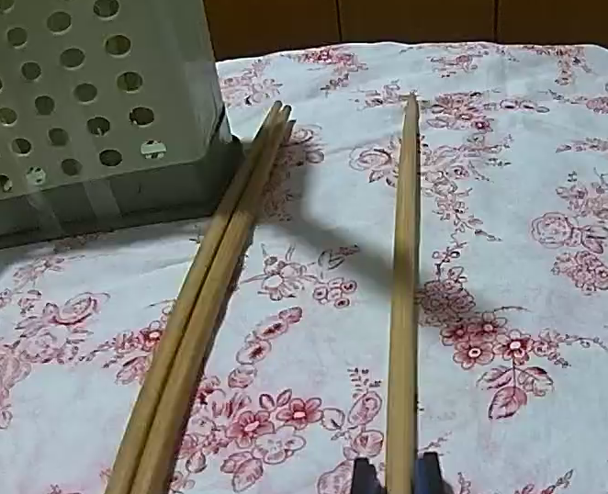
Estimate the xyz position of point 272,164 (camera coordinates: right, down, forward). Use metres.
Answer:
(-0.014, -0.034, 0.235)

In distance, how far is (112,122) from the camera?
0.645 ft

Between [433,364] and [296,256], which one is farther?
[296,256]

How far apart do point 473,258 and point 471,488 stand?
8.2cm

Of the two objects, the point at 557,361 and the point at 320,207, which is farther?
the point at 320,207

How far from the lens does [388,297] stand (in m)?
0.171

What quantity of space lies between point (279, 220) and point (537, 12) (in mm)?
1293

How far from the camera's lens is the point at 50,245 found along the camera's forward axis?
0.227 m

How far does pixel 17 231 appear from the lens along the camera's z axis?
23.2 cm

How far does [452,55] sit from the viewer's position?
1.005 ft

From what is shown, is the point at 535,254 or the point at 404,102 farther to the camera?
the point at 404,102

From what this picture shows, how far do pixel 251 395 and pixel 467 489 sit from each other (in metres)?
0.064

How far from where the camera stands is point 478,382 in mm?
142

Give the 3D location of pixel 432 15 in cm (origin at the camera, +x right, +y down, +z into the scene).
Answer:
(28.8, -57.3, 127.1)

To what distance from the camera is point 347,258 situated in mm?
187

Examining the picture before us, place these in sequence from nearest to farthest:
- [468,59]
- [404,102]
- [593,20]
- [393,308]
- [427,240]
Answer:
[393,308], [427,240], [404,102], [468,59], [593,20]

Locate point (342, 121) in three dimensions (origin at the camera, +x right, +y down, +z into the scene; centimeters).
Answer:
(1.7, -5.9, 26.1)

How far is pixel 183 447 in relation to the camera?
0.142 metres

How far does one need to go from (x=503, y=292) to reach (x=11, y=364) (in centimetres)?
16.7

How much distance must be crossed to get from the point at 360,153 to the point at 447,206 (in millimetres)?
52

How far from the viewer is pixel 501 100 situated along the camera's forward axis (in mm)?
261

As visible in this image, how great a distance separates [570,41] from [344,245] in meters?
1.344

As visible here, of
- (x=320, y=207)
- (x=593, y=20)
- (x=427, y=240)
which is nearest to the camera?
(x=427, y=240)
